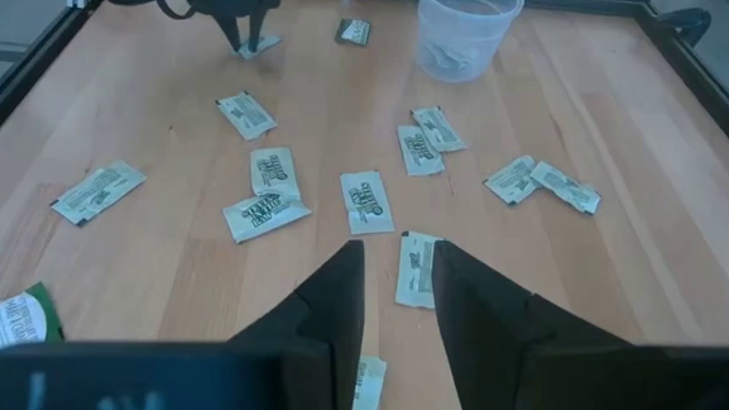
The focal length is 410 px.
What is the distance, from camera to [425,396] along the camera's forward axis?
0.828 feet

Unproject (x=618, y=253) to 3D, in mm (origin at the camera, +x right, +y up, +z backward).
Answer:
(204, -39, -333)

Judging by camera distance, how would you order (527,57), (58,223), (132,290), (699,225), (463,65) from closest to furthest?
1. (132,290)
2. (58,223)
3. (699,225)
4. (463,65)
5. (527,57)

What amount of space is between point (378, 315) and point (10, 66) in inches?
16.96

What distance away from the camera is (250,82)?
1.374 ft

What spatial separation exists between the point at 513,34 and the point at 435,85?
0.550 feet

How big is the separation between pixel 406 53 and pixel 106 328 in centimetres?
39.7

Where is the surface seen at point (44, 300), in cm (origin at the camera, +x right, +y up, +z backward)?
(-20.7, -6.2, -26.3)

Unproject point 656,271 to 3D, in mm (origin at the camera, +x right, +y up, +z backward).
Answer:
(229, -52, -325)

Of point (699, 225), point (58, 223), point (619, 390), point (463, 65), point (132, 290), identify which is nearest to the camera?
point (619, 390)

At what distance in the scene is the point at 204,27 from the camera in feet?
1.551

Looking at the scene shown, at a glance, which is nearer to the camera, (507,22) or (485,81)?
(507,22)

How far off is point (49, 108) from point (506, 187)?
0.420 meters

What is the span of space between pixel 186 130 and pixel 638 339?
39.5 centimetres

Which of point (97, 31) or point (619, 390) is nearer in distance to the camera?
point (619, 390)

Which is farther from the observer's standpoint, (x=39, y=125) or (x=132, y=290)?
(x=39, y=125)

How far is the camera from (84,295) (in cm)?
26.9

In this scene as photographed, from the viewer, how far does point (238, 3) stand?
37.9 cm

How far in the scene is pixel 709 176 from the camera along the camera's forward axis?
1.309 ft

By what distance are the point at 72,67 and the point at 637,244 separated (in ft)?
1.810

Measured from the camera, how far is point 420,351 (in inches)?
10.61

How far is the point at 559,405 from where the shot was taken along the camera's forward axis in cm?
5.3

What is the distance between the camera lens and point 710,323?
30.2 centimetres
